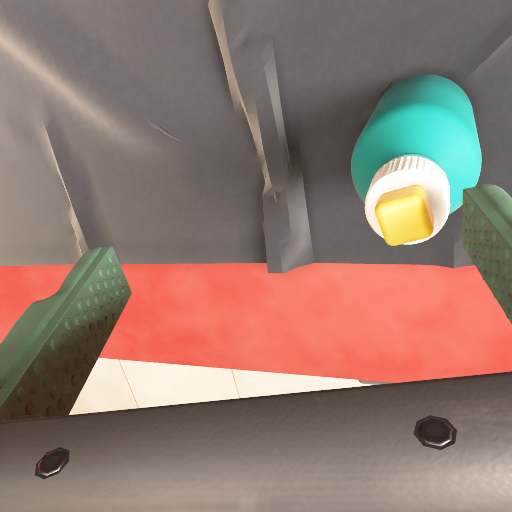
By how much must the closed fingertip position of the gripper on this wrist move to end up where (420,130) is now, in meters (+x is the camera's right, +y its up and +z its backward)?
(0.054, 0.044, -0.025)

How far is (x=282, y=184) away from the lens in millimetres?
287

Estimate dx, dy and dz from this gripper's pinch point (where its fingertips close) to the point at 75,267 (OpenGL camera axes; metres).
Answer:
(-0.065, -0.007, 0.006)

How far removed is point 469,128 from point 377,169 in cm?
3.8

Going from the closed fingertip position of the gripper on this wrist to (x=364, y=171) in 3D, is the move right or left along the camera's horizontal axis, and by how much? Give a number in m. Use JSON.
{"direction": "right", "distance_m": 0.036}

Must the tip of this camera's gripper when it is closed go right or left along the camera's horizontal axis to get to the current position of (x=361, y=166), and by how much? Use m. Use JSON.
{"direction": "right", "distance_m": 0.035}

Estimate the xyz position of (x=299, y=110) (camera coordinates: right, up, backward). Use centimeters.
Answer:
(2.6, 8.6, -27.7)

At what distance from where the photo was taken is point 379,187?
0.16 metres

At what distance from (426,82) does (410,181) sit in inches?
3.67

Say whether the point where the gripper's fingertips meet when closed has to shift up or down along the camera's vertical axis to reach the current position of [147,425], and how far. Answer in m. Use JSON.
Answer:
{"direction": "down", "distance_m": 0.027}

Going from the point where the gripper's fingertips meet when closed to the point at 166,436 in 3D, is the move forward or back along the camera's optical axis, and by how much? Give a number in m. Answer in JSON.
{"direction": "back", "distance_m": 0.088}

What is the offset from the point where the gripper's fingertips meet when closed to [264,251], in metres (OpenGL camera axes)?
(-0.002, 0.000, -0.180)

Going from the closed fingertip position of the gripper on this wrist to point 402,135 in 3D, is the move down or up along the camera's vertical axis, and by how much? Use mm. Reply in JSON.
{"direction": "up", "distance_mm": 43}

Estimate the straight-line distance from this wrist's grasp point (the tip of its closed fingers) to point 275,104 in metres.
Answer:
0.15

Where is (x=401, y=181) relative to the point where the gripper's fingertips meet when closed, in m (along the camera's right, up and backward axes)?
(0.040, 0.021, -0.004)

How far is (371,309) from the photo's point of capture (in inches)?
12.92

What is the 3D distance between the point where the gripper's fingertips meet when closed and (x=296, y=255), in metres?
0.16

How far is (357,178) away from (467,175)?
4.3 centimetres

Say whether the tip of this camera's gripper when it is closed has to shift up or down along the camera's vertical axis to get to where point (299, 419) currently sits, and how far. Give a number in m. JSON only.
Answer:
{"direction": "down", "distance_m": 0.025}

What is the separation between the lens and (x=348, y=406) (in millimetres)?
62
